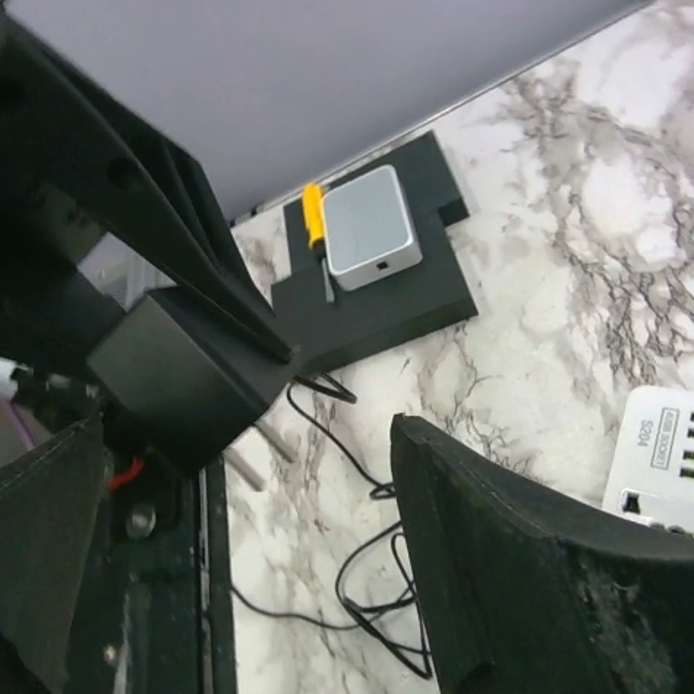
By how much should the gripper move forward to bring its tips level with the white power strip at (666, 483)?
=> 5.2 cm
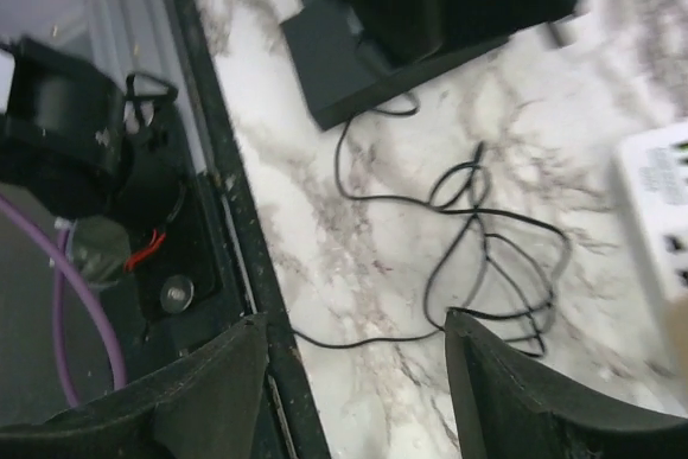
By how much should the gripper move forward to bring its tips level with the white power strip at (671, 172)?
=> 12.2 cm
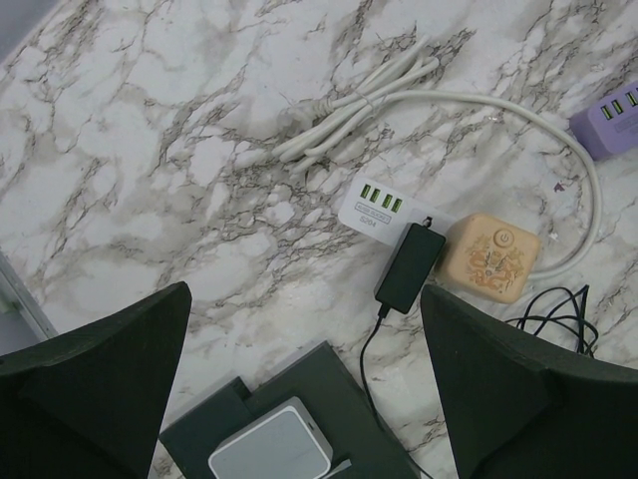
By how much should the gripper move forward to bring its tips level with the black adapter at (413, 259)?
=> 11.0 cm
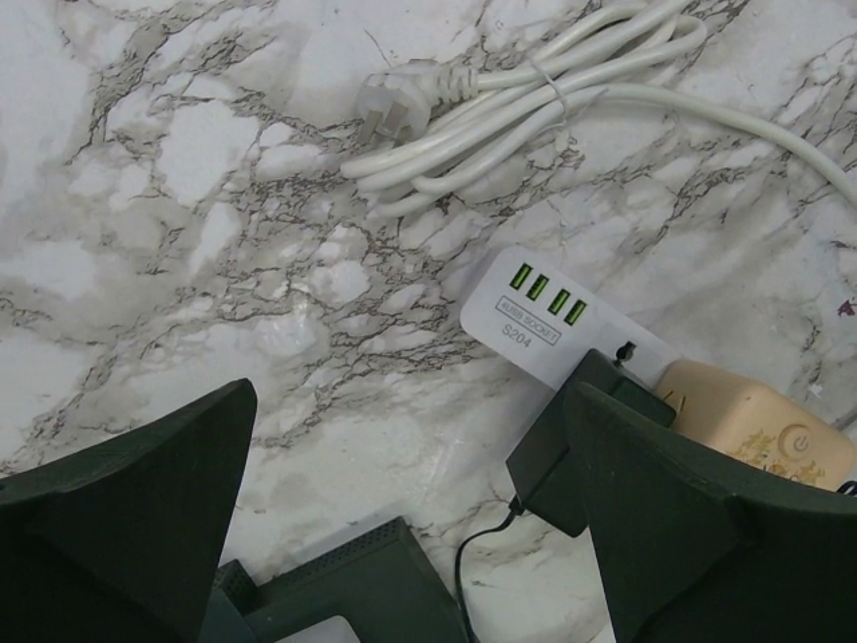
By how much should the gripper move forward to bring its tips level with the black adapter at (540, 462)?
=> 2.1 cm
